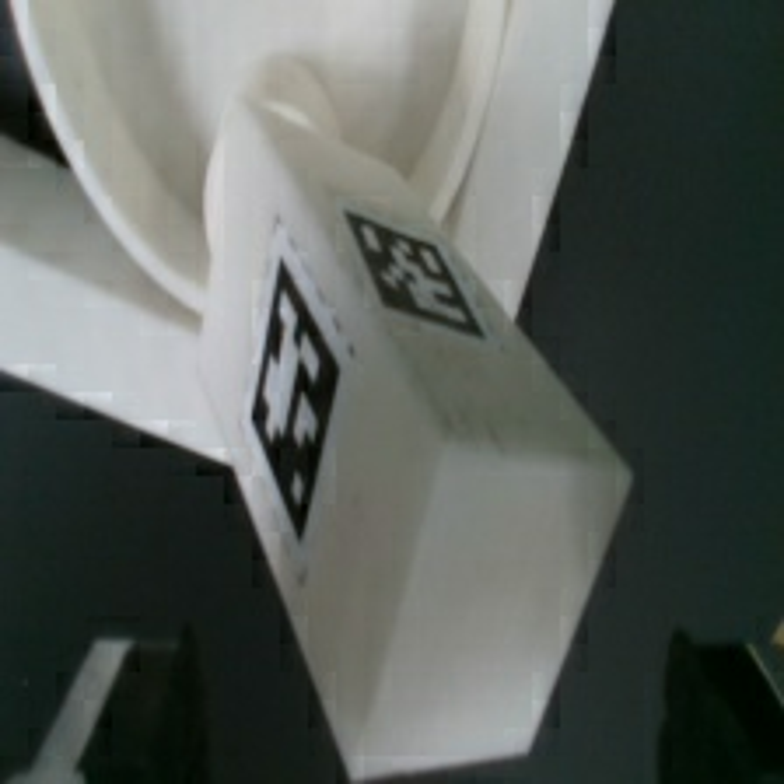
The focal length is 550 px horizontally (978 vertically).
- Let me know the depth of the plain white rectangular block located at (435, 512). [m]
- 0.070 metres
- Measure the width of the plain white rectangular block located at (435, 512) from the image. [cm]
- 5.6 centimetres
